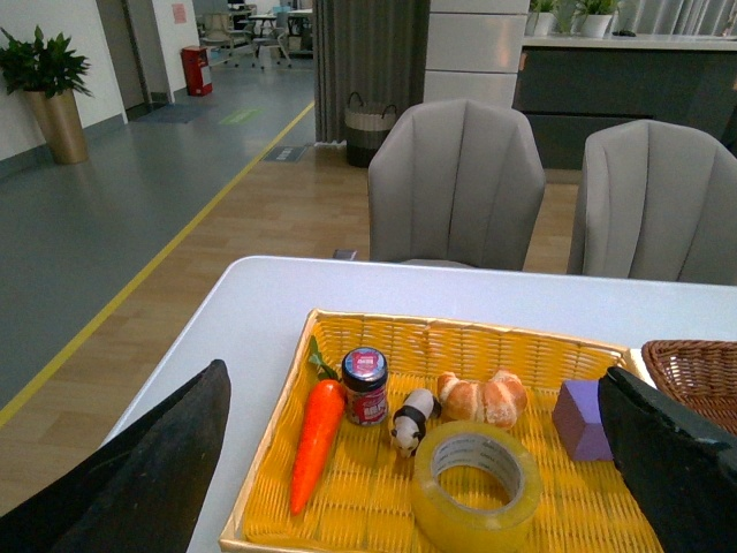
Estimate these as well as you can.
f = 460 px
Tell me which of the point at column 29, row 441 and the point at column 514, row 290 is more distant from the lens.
The point at column 29, row 441.
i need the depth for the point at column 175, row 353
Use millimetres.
Roughly 637 mm.
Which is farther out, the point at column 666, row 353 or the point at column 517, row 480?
The point at column 666, row 353.
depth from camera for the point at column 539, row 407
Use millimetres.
Roughly 540 mm.
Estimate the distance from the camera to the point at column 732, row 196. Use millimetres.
Roughly 951 mm.
